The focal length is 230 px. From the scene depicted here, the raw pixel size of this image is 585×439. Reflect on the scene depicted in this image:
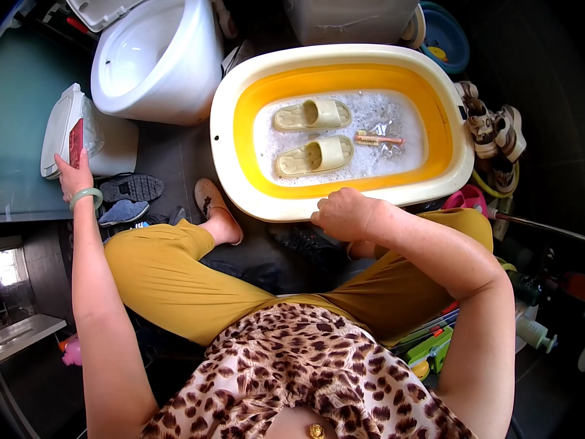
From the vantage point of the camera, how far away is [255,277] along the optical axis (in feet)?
2.192

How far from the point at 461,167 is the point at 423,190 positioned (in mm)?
174

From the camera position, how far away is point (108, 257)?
265 mm

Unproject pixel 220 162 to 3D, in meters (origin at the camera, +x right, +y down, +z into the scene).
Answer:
(-0.180, -0.144, 0.533)

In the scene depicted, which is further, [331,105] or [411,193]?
[331,105]

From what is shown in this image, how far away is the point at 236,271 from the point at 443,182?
0.674 meters

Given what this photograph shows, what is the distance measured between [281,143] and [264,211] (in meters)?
0.285

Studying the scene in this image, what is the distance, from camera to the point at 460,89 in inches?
19.51

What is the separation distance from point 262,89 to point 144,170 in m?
0.564

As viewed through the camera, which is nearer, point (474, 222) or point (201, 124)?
point (474, 222)

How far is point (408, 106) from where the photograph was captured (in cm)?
66.7

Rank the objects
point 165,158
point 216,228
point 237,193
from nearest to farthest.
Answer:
point 237,193 < point 216,228 < point 165,158

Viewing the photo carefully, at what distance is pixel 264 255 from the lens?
2.386 ft

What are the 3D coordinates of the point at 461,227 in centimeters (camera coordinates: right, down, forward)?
(26.6, 1.2, 27.8)

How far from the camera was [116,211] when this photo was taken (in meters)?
0.641

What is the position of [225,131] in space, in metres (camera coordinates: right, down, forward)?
(-0.177, -0.236, 0.547)

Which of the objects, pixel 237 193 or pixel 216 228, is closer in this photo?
pixel 237 193

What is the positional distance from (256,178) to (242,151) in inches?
3.75

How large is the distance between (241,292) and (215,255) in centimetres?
34.7

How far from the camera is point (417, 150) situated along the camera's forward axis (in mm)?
674

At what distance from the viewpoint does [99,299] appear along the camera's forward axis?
0.688 feet

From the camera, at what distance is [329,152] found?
0.622 meters

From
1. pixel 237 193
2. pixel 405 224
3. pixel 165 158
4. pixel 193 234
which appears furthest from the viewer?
pixel 165 158
